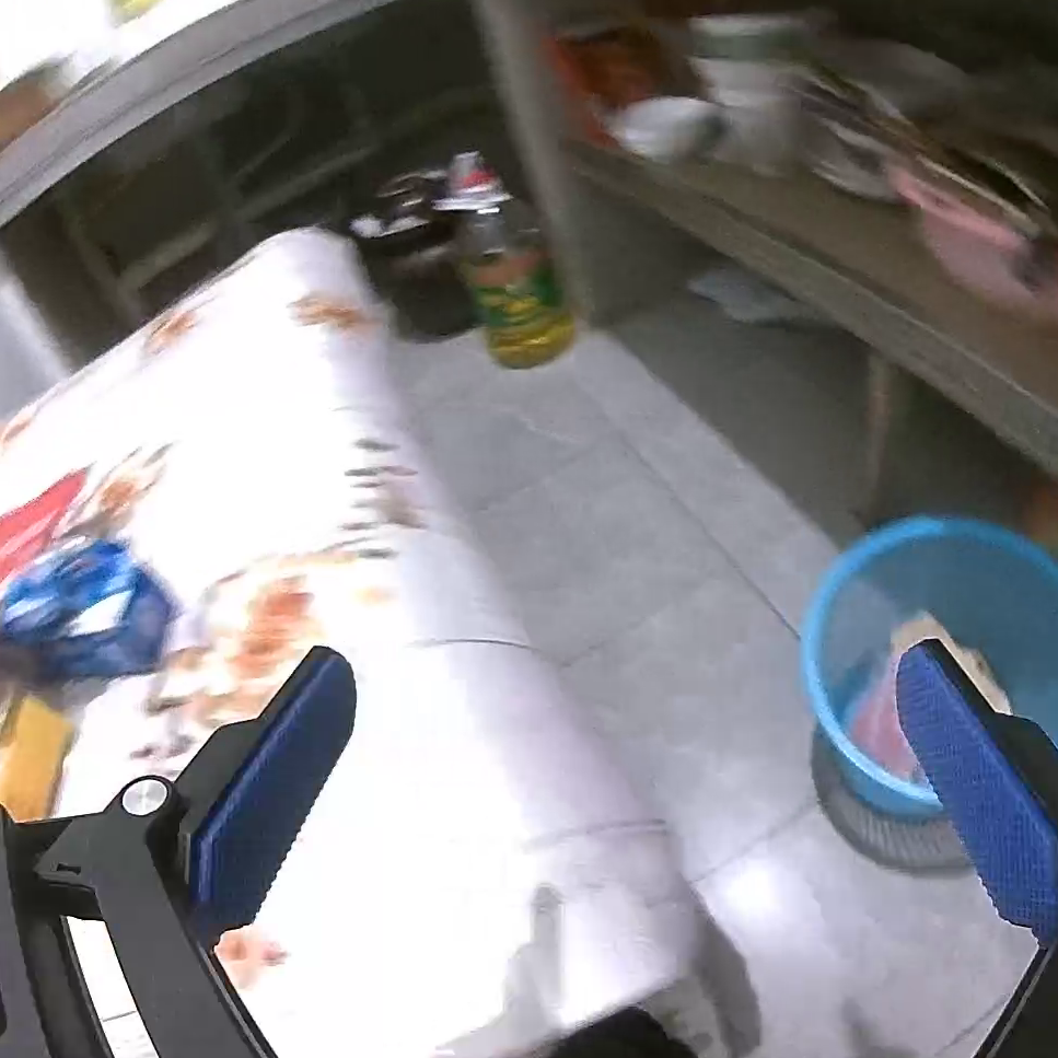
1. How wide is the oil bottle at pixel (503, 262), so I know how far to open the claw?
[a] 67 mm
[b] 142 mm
b
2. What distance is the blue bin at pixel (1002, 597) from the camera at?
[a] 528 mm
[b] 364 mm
a
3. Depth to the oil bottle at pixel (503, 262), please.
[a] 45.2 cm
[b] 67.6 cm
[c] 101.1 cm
c
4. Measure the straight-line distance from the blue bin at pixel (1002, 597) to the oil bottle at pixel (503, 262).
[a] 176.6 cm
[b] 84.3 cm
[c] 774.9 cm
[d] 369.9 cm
b
